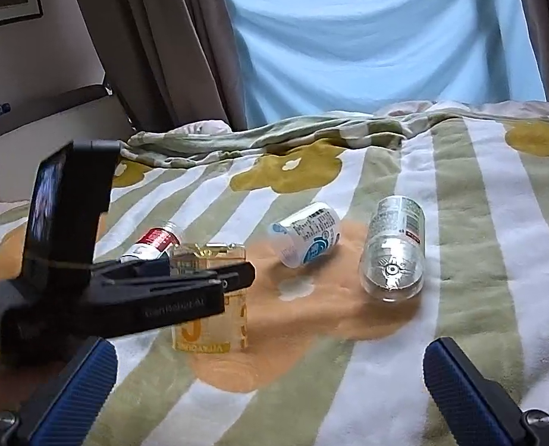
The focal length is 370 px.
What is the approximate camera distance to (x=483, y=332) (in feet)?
0.84

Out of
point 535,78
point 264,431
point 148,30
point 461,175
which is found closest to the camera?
point 264,431

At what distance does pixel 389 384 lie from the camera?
0.797 feet

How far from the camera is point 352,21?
1.08 metres

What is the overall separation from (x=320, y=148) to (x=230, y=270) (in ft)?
1.88

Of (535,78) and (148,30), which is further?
(148,30)

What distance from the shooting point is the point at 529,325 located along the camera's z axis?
0.785 ft

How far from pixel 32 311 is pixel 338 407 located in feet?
0.68

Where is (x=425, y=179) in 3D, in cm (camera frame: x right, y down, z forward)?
(23.8, -7.0, 54.2)

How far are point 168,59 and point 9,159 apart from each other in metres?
0.64

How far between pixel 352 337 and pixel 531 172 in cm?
37.6

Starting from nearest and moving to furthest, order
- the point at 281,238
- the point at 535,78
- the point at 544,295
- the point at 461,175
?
the point at 544,295 → the point at 281,238 → the point at 461,175 → the point at 535,78

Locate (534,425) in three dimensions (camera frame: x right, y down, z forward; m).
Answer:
(0.061, 0.046, 0.059)

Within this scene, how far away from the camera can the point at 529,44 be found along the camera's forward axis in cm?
88.6

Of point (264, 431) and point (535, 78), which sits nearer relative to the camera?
point (264, 431)

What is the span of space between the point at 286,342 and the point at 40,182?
0.25m

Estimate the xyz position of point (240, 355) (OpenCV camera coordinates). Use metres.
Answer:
(-0.032, 0.124, 0.327)

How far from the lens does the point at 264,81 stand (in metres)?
1.31

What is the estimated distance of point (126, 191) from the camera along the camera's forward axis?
0.85m

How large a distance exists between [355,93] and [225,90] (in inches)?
18.23

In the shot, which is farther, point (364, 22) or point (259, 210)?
point (364, 22)

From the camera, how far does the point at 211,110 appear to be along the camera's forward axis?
48.98 inches

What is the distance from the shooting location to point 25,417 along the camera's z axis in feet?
0.21
